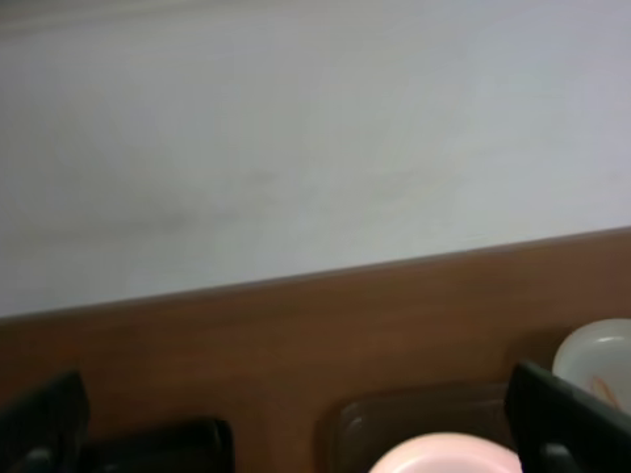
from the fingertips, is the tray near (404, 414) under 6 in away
No.
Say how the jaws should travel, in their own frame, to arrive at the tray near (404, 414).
4.3 in right / 11.4 in down / 9.7 in forward.
